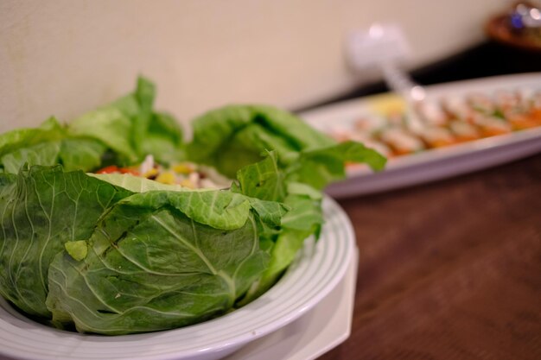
Query: What distance separates the green leafy vegetable at [157, 266] from the camera in m? No need to be exact.
Result: The green leafy vegetable at [157, 266] sits about 0.55 m away.
